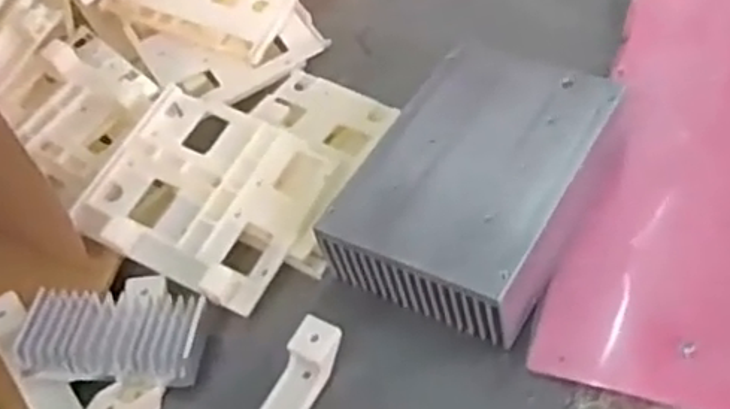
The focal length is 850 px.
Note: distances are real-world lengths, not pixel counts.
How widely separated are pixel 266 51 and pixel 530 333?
0.285 metres

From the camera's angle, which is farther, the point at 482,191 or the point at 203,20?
the point at 203,20

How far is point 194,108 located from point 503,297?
0.250 metres

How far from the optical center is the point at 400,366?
469 millimetres

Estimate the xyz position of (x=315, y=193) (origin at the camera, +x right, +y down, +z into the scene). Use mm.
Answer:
(-29, -7, 522)

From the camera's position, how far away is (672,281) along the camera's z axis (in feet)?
1.528

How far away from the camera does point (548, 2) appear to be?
62.7 centimetres

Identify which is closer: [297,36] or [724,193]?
[724,193]

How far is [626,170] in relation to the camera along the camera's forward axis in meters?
0.510

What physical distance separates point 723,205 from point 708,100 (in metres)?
0.084

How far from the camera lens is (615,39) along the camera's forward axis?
590mm

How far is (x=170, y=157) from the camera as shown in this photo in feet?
1.778

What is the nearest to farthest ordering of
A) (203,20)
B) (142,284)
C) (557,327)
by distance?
(557,327)
(142,284)
(203,20)

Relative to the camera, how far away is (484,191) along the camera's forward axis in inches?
18.43

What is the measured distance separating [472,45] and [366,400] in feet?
0.773

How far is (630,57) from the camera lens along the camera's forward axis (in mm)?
571

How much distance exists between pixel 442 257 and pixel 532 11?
263 mm

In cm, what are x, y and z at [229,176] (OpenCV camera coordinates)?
(-8.2, -1.7, 53.2)

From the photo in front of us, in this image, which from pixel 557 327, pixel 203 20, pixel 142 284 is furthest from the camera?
pixel 203 20

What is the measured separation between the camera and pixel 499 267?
1.430ft

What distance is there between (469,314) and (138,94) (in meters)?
0.277

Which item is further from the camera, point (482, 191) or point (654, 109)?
point (654, 109)

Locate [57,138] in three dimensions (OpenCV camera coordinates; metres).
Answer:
(-0.196, -0.043, 0.568)
